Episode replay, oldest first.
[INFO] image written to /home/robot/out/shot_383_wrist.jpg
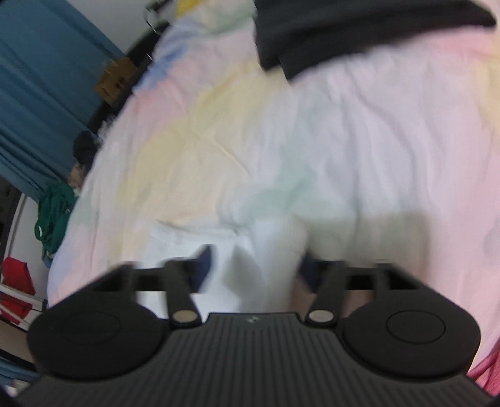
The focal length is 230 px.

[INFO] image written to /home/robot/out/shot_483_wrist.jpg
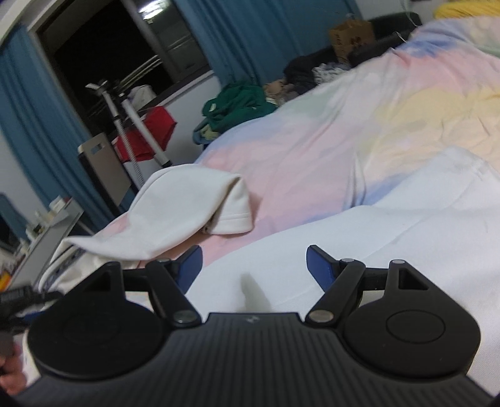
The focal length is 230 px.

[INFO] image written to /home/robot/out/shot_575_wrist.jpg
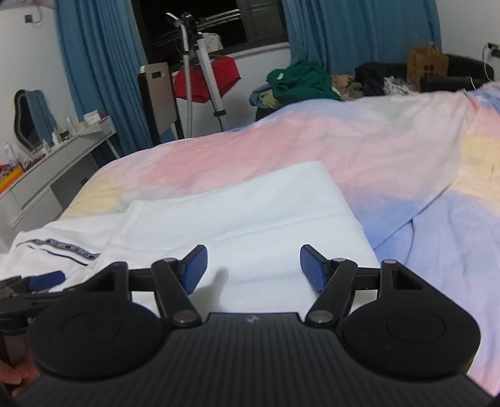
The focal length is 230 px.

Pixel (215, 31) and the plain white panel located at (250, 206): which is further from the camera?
Pixel (215, 31).
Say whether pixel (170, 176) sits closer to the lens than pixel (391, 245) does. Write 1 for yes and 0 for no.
0
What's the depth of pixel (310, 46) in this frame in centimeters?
Approx. 128.4 centimeters.
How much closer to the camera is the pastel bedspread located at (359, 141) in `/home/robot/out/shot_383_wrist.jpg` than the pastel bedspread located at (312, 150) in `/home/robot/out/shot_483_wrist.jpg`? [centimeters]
16.6 centimeters.
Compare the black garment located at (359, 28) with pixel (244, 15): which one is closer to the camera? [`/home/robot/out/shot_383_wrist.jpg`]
The black garment located at (359, 28).
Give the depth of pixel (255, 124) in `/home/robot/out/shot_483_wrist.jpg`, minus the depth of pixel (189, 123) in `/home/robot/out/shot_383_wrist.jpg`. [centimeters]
15.0 centimeters.
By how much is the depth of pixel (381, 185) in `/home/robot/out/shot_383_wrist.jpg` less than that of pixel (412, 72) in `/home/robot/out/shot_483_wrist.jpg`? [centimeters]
22.7 centimeters.
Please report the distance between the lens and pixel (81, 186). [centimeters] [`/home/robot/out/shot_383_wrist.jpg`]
Approx. 103.3 centimeters.
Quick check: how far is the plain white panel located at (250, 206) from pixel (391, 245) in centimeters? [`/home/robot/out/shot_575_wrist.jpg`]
Approx. 15.5 centimeters.
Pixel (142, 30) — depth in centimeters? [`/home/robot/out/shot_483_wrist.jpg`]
Approx. 127.2 centimeters.
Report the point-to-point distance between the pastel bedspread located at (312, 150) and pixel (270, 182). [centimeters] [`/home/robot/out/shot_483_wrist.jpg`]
Approx. 9.3 centimeters.
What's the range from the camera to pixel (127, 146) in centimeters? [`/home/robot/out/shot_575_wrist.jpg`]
Approx. 180.1 centimeters.
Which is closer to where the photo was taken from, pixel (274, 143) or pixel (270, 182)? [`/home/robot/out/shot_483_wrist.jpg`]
Pixel (270, 182).
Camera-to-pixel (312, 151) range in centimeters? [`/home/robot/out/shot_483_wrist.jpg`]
Approx. 36.9 centimeters.
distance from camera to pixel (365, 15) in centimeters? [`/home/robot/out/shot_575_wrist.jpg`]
Approx. 109.8 centimeters.
